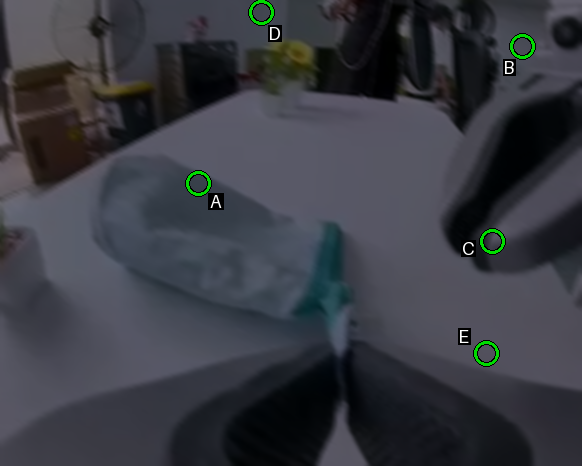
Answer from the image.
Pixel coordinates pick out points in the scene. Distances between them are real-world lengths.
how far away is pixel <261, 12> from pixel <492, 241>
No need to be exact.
roughly 407 centimetres
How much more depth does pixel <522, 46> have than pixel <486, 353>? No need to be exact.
roughly 321 centimetres
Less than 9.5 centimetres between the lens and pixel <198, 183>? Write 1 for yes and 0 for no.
0
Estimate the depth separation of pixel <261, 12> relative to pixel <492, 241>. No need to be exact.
roughly 299 centimetres
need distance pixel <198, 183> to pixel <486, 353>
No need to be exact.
roughly 24 centimetres
